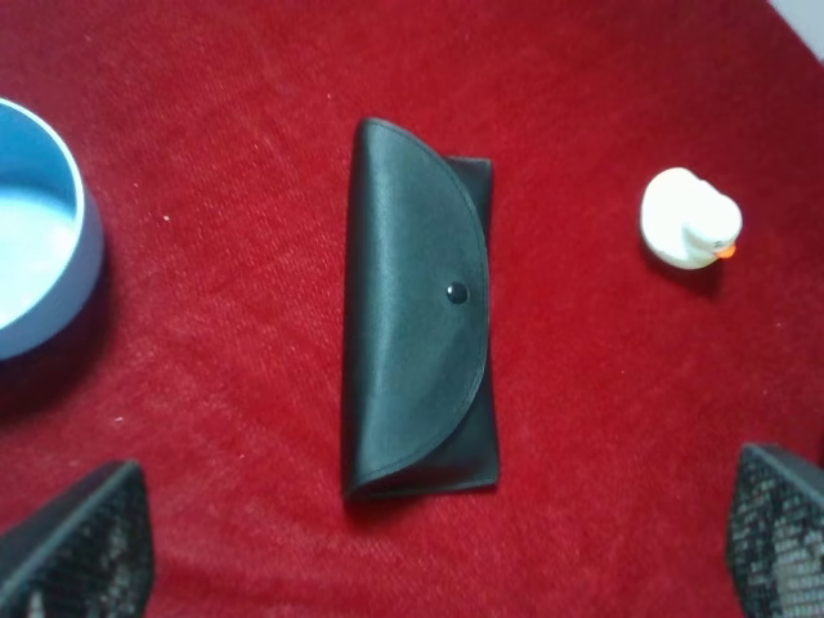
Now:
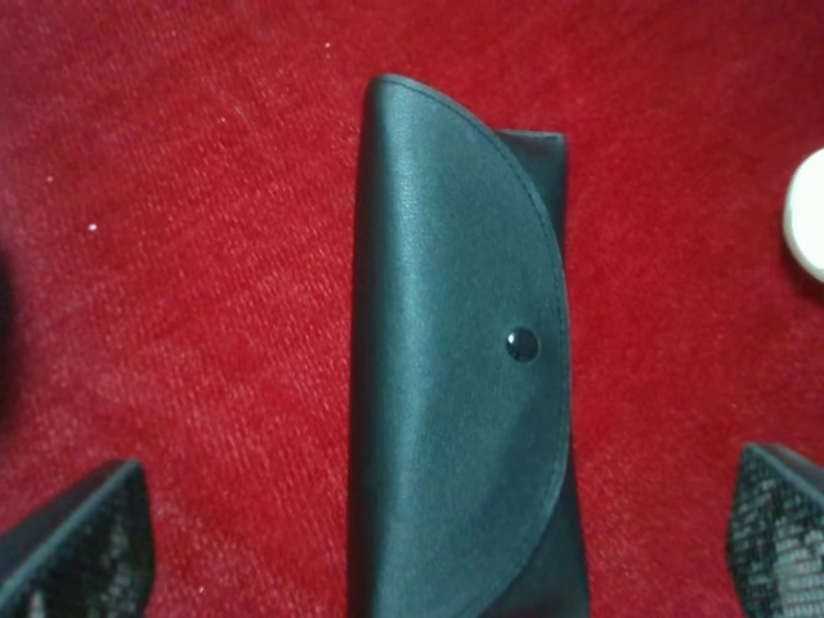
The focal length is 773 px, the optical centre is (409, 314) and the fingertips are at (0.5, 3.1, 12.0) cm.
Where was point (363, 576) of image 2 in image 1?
[352, 435]
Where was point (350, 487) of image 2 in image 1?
[343, 390]
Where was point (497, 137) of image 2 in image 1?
[443, 160]
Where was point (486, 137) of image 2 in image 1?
[435, 159]
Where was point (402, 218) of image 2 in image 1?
[379, 210]
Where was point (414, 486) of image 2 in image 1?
[385, 377]
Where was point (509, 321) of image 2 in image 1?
[448, 278]
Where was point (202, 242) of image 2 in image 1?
[241, 230]
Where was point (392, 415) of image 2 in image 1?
[371, 334]
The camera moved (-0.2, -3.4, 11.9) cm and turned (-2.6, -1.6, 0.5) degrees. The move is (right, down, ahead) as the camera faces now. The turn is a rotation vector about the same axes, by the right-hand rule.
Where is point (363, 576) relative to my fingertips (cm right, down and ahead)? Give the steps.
Match in image 1: (352, 435)
Lens distortion: small
Without the rotation = (352, 435) rotated by (2.6, 1.6, -0.5) degrees = (375, 400)
Shift in y = 400 - 576 = -176 px
Pixels from centre = 400 - 314 = 86 px
Depth = (focal length * move down - pixels from centre * move ahead) / shift = (773 * (-3.4) - 86 * 11.9) / (-176) = (-2628.2 - 1023.4) / (-176) = -3651.6 / (-176) = 20.7 cm
Right of the camera = (x - centre x) * depth / focal length = (363 - 409) * 20.7 / 773 = -1.2 cm
Down from the camera = (y - centre y) * depth / focal length = (576 - 314) * 20.7 / 773 = 7.0 cm
From the fingertips = (right, down, depth) - fingertips = (-1.2, 7.0, 20.7) - (0.5, 3.1, 12.0) = (-1.7, 3.9, 8.7) cm
Between the fingers? no
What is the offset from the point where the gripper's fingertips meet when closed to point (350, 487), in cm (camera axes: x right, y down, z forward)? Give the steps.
Match in image 1: (343, 390)
Lens distortion: small
Without the rotation = (343, 390) rotated by (2.6, 1.6, -0.5) degrees = (365, 355)
Shift in y = 355 - 487 = -132 px
Pixels from centre = 355 - 314 = 41 px
Depth = (focal length * move down - pixels from centre * move ahead) / shift = (773 * (-3.4) - 41 * 11.9) / (-132) = (-2628.2 - 487.9) / (-132) = -3116.1 / (-132) = 23.6 cm
Right of the camera = (x - centre x) * depth / focal length = (350 - 409) * 23.6 / 773 = -1.8 cm
Down from the camera = (y - centre y) * depth / focal length = (487 - 314) * 23.6 / 773 = 5.3 cm
From the fingertips = (right, down, depth) - fingertips = (-1.8, 5.3, 23.6) - (0.5, 3.1, 12.0) = (-2.3, 2.2, 11.6) cm
Between the fingers? no
